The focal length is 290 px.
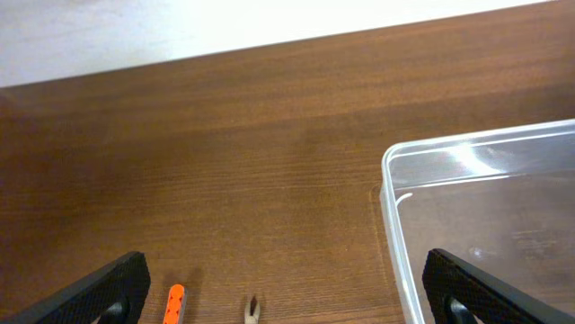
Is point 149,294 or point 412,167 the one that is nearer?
point 412,167

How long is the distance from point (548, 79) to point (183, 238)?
0.51 metres

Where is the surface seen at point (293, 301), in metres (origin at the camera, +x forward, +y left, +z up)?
(0.313, -0.005, -0.148)

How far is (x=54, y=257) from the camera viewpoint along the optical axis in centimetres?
37.4

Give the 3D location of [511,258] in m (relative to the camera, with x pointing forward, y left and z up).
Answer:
(0.297, -0.230, -0.098)

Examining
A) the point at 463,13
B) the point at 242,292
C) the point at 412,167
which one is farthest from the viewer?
the point at 463,13

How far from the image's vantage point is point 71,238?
0.38 metres

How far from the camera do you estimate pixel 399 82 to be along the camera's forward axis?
1.338 feet

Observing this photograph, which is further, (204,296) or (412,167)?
(204,296)

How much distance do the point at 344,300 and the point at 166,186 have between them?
0.870ft

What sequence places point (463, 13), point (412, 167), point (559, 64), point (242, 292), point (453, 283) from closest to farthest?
point (453, 283) → point (412, 167) → point (242, 292) → point (559, 64) → point (463, 13)

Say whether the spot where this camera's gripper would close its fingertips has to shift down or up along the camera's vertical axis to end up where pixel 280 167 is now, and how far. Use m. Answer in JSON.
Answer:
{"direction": "up", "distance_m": 0.028}

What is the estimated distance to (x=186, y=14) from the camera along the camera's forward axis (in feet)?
1.37

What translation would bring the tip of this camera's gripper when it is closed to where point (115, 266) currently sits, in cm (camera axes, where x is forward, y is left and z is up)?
(-1.6, 4.6, 0.5)

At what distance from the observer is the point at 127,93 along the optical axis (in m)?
0.48

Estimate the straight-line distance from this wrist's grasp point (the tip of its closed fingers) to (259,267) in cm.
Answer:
25.4

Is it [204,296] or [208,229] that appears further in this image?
[208,229]

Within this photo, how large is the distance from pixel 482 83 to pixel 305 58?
250mm

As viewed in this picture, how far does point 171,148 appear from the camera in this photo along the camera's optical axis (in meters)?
0.42

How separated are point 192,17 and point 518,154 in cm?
44.3

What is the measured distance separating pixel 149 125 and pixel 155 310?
0.26m

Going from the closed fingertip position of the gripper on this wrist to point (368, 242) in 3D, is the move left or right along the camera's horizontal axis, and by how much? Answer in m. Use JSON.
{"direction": "right", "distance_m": 0.090}

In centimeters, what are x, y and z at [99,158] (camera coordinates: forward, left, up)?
(43.0, 28.2, 0.6)

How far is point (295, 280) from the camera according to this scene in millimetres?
321

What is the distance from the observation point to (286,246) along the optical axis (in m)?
0.34

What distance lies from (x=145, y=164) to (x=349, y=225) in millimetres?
292

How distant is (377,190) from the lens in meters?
0.35
